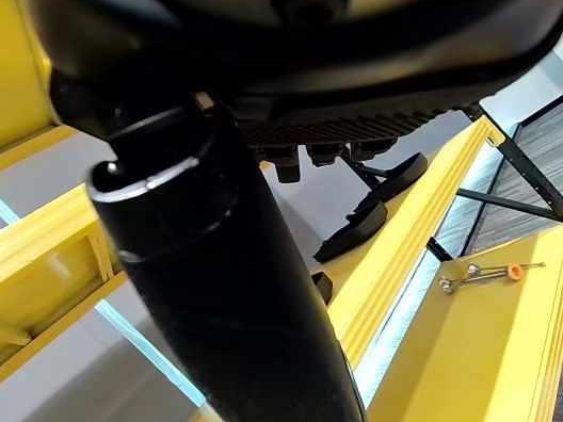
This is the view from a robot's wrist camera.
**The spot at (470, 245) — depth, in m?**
approx. 1.389 m

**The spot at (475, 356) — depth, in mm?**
approx. 706 mm

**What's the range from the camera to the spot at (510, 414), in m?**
approx. 0.547 m

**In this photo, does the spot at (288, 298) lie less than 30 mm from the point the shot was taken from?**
no

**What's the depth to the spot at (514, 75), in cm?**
approx. 6.2 cm

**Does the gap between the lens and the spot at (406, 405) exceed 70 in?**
no

